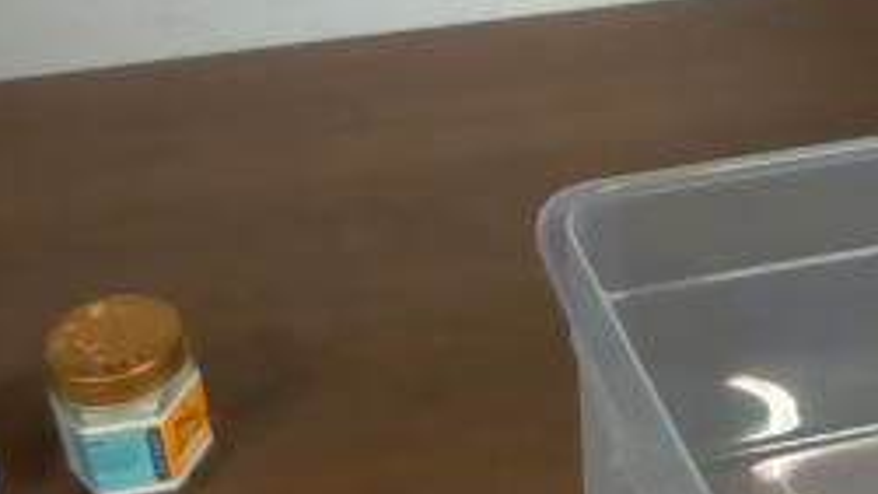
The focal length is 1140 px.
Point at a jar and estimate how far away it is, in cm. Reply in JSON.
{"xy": [127, 397], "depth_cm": 31.8}
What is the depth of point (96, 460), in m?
0.33
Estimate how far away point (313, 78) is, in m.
0.59
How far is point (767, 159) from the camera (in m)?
0.29
